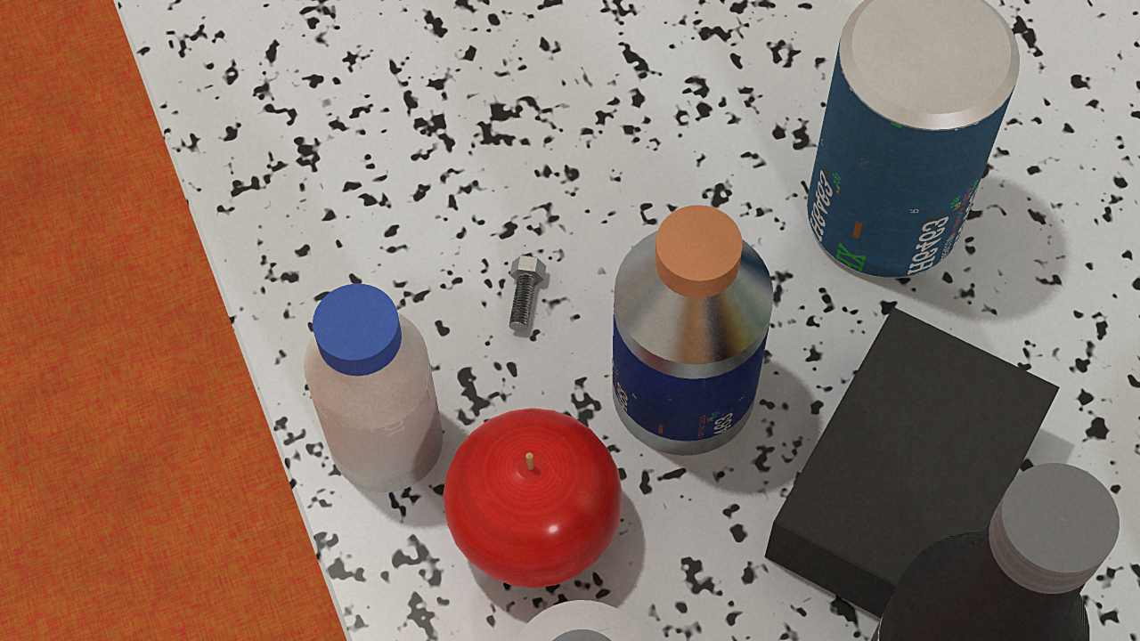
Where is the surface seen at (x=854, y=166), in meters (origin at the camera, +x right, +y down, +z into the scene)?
(0.109, -0.059, 0.693)

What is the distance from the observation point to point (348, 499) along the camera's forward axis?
0.717 m

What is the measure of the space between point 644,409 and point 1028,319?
6.80 inches

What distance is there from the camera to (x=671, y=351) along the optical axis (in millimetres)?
646

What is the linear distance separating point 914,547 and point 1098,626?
87 millimetres

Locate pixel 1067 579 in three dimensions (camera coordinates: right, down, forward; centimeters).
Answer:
(12.7, 6.6, 46.3)

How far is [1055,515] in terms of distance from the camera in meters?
0.466

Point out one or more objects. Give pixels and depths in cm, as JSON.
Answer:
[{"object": "bolt", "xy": [525, 288], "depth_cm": 74.8}, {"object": "box", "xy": [907, 460], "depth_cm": 67.8}]

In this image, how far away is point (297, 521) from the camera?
5.065 ft

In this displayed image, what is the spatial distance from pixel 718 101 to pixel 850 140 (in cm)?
12.5

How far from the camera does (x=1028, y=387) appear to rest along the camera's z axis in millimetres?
691

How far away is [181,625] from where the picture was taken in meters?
1.504

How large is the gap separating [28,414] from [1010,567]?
1.266 m

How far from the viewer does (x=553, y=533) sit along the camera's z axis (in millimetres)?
653

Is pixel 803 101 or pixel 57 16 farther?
pixel 57 16

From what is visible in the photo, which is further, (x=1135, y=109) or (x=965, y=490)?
(x=1135, y=109)

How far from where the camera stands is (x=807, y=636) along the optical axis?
689 millimetres

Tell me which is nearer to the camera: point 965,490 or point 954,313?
point 965,490
